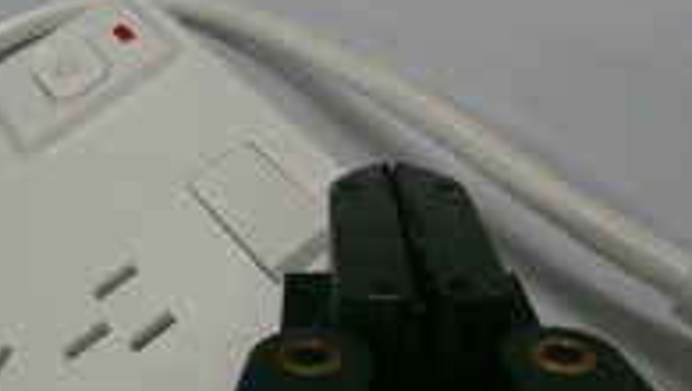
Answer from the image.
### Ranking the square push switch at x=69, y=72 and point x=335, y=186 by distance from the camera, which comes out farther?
the square push switch at x=69, y=72

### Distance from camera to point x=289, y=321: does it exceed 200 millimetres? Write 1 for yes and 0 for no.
0

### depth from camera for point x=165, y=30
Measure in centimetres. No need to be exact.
16 centimetres

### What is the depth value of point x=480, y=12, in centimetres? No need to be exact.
18 centimetres

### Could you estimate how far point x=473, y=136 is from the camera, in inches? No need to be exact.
5 inches

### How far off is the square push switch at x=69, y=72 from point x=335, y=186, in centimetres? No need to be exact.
7 centimetres

